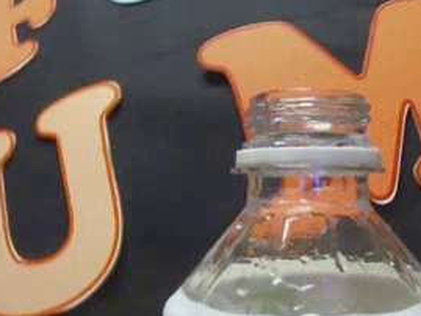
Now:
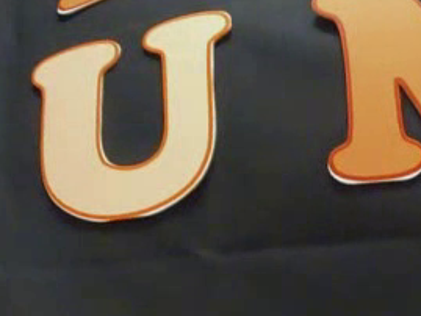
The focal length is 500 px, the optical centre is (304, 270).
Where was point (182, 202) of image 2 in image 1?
[101, 289]
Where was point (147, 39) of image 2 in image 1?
[40, 124]
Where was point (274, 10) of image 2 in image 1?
[162, 71]
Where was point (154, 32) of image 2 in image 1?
[45, 114]
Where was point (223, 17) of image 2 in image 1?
[111, 88]
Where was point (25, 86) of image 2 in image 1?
out of view
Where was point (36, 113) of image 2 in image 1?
out of view
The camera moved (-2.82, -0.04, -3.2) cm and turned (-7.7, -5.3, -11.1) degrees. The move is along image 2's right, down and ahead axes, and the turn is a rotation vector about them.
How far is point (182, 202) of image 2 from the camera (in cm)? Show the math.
Same point in image 1: (101, 289)
Lens distortion: too large to triangulate
Estimated depth ≈ 58.2 cm
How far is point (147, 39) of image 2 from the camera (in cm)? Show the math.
Same point in image 1: (40, 124)
Lens distortion: too large to triangulate
Estimated depth ≈ 60.5 cm
